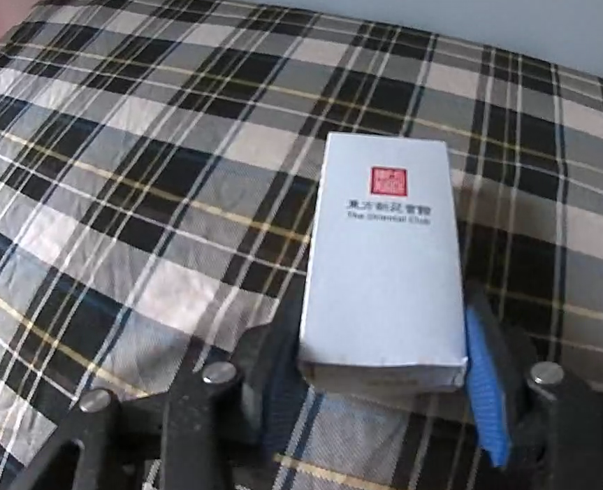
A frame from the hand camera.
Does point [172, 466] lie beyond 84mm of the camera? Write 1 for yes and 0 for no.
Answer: 0
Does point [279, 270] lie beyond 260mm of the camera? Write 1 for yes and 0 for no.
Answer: 0
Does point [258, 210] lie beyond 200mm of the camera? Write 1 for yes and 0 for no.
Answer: 0
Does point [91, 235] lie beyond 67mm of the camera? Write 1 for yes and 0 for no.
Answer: 1
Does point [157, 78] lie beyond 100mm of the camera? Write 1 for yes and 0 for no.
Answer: 1
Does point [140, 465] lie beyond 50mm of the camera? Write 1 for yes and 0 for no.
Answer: 1
